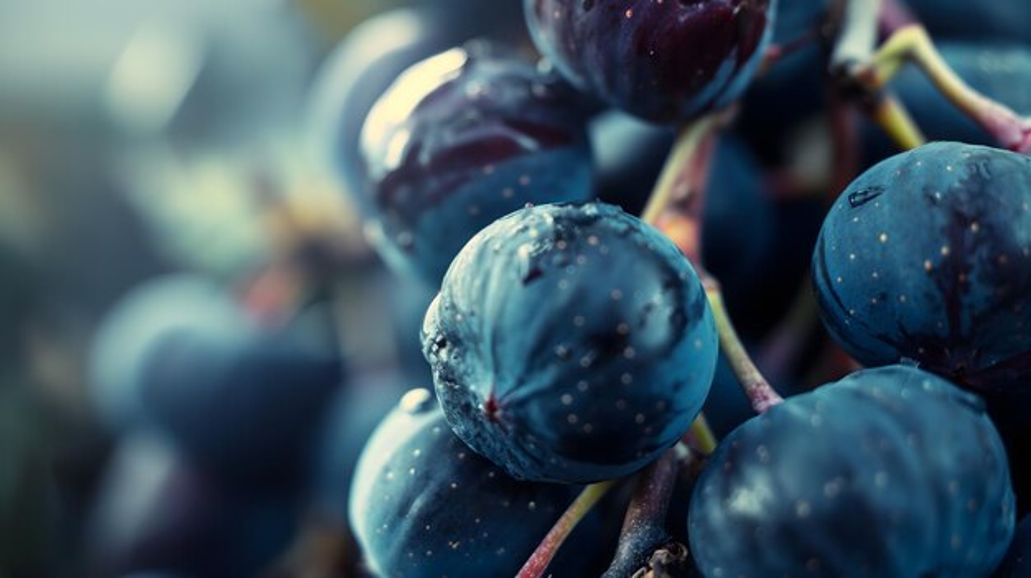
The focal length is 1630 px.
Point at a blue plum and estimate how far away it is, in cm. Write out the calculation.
Pixel: (572, 344)
Edges: (424, 338), (713, 348)
Size in pixels = √((713 - 424)² + (348 - 338)²) = 289 px
Real size ≈ 1.8 cm
Distance from the camera = focal length × real size / size in pixels = 1630 × 1.8 / 289 = 10.2 cm
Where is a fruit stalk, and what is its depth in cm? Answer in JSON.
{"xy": [740, 356], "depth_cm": 11.3}
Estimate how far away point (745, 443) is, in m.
0.102
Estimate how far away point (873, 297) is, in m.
0.106
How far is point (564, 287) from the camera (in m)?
0.101
